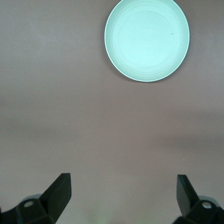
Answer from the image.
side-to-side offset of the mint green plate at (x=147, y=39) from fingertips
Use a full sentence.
The arm's lateral step to align the jaws with the mint green plate at (x=147, y=39) is 0.041 m right.
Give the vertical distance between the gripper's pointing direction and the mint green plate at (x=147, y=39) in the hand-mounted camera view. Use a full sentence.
In the gripper frame, the mint green plate at (x=147, y=39)'s up/down displacement from the approach line is 0.222 m up.
